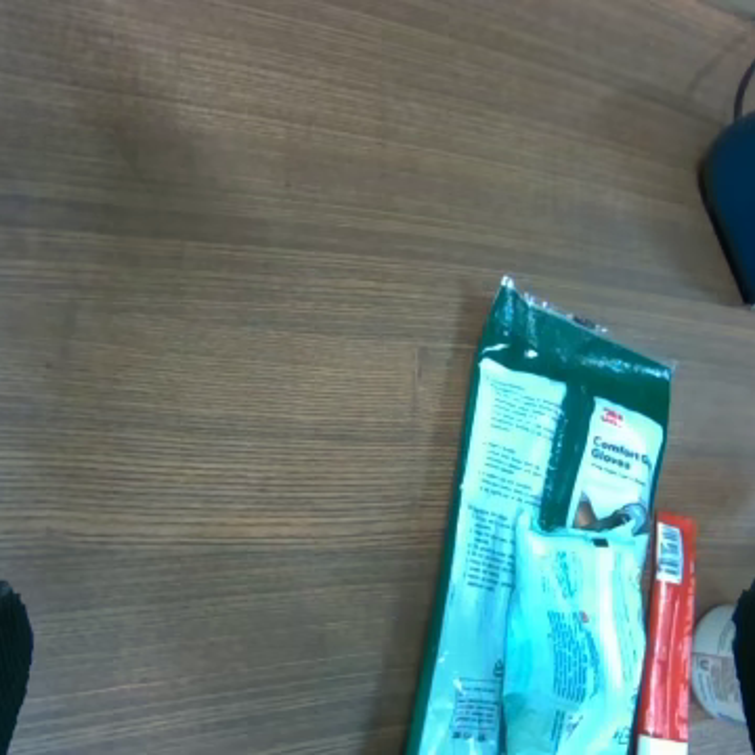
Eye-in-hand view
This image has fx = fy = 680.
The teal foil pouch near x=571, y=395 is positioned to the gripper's right.
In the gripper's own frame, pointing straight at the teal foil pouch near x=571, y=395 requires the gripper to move down.
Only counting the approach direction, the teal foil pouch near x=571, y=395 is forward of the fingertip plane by 259 millimetres.
